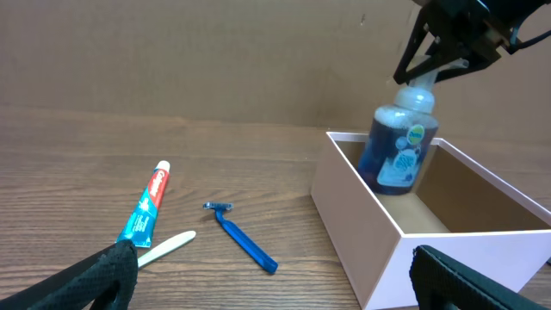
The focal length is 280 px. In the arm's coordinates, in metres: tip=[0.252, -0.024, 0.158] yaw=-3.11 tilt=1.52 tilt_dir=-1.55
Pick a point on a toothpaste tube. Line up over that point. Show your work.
Toothpaste tube: pixel (136, 232)
Where the gripper would land: below the picture
Gap right in the picture ≈ -0.125 m
Gap up in the picture ≈ 0.151 m
Picture right, in the arm's axes = (cos(yaw), sin(yaw)) = (cos(-3.11), sin(-3.11)) = (-1.000, -0.032)
Picture up, in the arm's axes = (-sin(yaw), cos(yaw)) = (0.032, -1.000)
Move = gap right × picture right + gap up × picture up = -0.125 × (-1.000, -0.032) + 0.151 × (0.032, -1.000) = (0.130, -0.147) m
Goal = tip + move = (0.252, -0.024) + (0.130, -0.147) = (0.382, -0.171) m
Distance to move = √(0.130² + (-0.147)²) = 0.196 m
Lined up before moving (within 0.02 m)? 0.196 ≥ 0.02, so no
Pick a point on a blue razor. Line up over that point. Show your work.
Blue razor: pixel (220, 207)
Where the gripper would land: below the picture
Gap right in the picture ≈ -0.046 m
Gap up in the picture ≈ 0.210 m
Picture right, in the arm's axes = (cos(yaw), sin(yaw)) = (cos(-3.11), sin(-3.11)) = (-1.000, -0.032)
Picture up, in the arm's axes = (-sin(yaw), cos(yaw)) = (0.032, -1.000)
Move = gap right × picture right + gap up × picture up = -0.046 × (-1.000, -0.032) + 0.210 × (0.032, -1.000) = (0.053, -0.209) m
Goal = tip + move = (0.252, -0.024) + (0.053, -0.209) = (0.305, -0.233) m
Distance to move = √(0.053² + (-0.209)²) = 0.216 m
Lined up before moving (within 0.02 m)? 0.216 ≥ 0.02, so no
